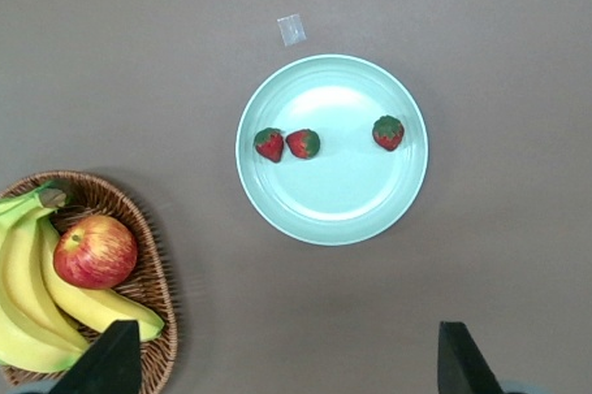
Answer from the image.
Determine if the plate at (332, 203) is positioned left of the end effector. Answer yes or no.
No.
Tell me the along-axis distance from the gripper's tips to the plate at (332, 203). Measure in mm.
374 millimeters.
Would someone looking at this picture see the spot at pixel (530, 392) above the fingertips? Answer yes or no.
No.
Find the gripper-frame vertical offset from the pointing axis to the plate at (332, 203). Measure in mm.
36 millimeters down.
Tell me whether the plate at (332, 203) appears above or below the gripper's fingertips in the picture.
Above.
